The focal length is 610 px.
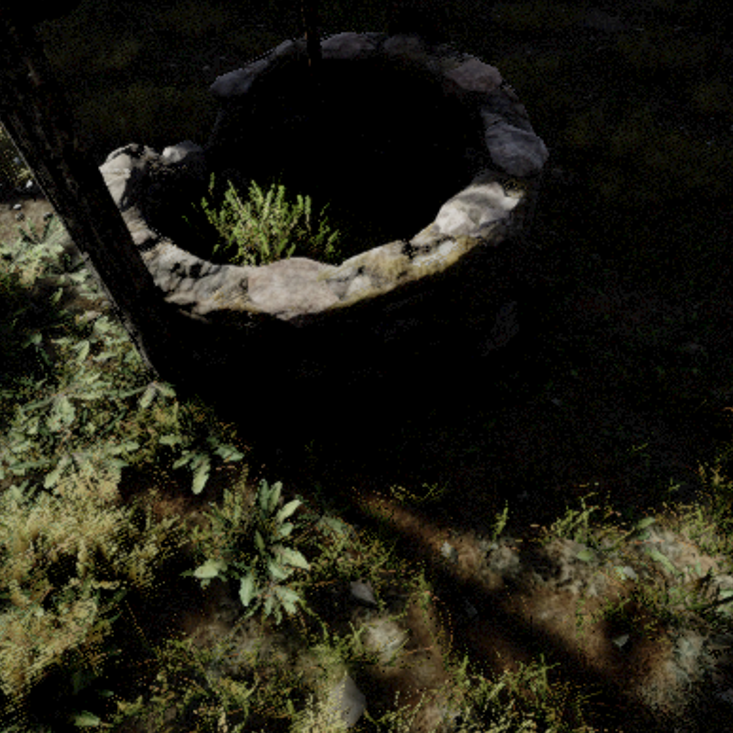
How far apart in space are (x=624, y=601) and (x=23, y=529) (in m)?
1.87

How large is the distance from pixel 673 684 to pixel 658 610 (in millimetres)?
207

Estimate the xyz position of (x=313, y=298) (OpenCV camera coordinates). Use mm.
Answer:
(-183, -234, 1988)

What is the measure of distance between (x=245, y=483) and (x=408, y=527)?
0.60 metres

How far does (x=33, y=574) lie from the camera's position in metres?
1.89

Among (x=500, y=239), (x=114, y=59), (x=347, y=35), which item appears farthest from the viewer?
(x=114, y=59)

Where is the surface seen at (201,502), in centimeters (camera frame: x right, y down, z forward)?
(-59, 47, 217)

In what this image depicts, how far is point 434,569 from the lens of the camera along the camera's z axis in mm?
1947

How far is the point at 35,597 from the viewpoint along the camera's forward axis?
1.80m

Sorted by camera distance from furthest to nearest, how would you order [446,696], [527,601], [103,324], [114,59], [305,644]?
1. [114,59]
2. [103,324]
3. [527,601]
4. [305,644]
5. [446,696]

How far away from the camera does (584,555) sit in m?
2.12

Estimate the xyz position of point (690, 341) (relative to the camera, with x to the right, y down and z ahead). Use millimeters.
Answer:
(1502, -138, 2998)

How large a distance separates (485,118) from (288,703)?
221cm

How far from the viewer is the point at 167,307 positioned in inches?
84.6

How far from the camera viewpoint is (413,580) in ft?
6.38

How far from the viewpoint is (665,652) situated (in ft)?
6.35

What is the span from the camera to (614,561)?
2132mm

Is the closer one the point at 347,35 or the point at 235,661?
the point at 235,661

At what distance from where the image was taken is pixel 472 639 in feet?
6.28

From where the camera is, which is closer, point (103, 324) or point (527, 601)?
point (527, 601)

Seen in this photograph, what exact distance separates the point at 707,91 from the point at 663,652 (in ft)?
16.6

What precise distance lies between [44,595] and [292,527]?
0.74 m

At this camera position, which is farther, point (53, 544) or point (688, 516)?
point (688, 516)
